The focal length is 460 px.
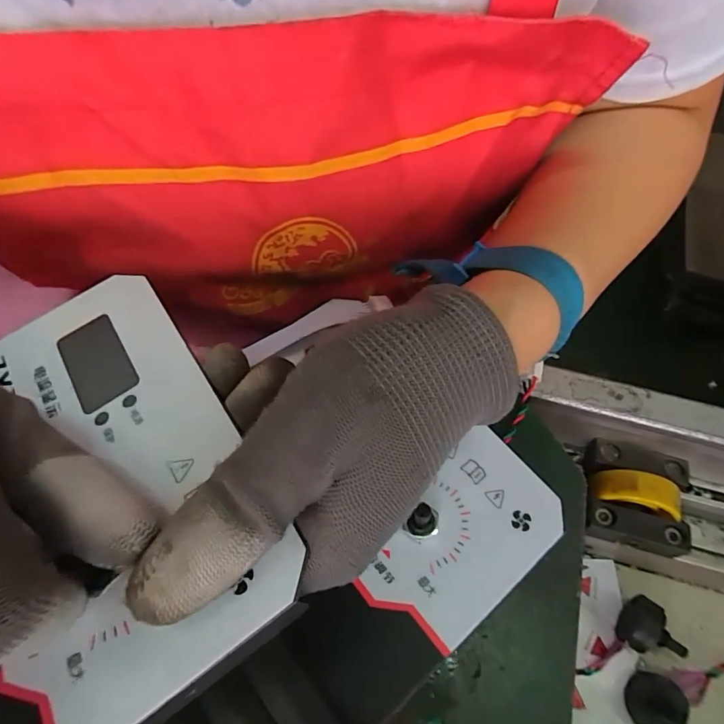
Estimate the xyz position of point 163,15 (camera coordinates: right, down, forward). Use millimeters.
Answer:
(-66, -116, 171)

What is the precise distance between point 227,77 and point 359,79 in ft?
0.145

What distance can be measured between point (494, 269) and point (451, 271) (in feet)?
0.062

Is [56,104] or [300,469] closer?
[300,469]

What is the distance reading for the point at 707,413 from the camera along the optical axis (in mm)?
227

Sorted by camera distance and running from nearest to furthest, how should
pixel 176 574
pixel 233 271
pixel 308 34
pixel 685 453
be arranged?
1. pixel 176 574
2. pixel 308 34
3. pixel 233 271
4. pixel 685 453

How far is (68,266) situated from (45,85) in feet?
0.243

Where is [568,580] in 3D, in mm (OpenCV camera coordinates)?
(90, 95, 187)

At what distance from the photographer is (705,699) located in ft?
0.716

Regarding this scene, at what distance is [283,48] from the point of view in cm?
15.9

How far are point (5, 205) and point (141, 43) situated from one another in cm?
8.1

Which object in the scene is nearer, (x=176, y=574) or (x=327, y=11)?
(x=176, y=574)

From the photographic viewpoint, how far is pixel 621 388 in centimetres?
23.8

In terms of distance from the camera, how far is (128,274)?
19.9cm

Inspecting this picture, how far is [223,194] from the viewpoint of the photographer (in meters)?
0.194

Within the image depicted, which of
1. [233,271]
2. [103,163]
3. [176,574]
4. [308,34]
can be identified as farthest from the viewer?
[233,271]

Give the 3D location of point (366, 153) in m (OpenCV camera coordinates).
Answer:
(0.003, -0.080, 0.185)

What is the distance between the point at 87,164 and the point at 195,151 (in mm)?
37

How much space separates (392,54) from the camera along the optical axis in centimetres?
16.6

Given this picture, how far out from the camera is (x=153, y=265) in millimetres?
199

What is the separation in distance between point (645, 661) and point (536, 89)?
0.965 ft

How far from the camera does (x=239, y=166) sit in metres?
0.184

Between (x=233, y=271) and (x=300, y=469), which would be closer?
(x=300, y=469)
